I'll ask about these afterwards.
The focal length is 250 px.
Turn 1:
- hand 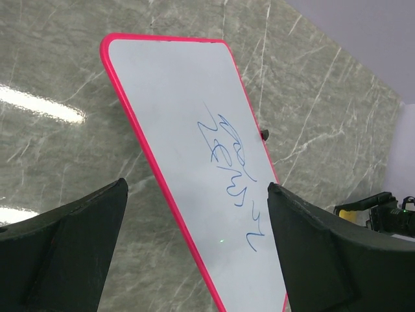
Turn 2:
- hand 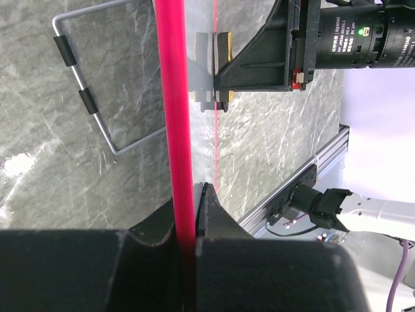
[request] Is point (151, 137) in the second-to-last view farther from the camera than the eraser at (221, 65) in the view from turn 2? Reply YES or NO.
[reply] NO
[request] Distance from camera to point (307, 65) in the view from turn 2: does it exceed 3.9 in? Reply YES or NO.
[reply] YES
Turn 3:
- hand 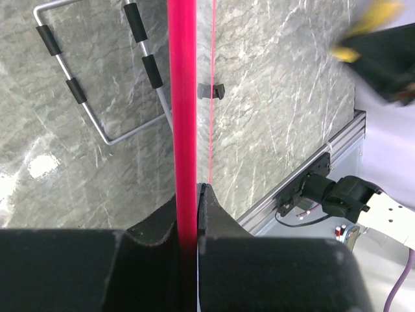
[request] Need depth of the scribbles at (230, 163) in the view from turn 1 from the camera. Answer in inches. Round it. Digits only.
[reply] 14
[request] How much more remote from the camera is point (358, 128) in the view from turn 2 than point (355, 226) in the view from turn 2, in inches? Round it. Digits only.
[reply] 10
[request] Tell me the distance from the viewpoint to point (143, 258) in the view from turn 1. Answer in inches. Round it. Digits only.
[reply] 16
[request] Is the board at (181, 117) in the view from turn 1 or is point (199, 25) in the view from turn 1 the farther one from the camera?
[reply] point (199, 25) in the view from turn 1
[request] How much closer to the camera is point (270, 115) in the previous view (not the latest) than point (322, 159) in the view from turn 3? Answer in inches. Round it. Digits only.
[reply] 5
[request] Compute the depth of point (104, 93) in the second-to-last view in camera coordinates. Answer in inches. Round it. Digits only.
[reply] 11
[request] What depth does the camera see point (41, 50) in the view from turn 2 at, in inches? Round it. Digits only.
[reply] 9
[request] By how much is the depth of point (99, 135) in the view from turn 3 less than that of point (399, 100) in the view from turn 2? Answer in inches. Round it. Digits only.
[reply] 13
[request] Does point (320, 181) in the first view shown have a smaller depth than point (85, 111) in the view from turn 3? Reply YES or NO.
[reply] NO
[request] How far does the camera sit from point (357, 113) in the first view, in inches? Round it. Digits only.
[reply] 27
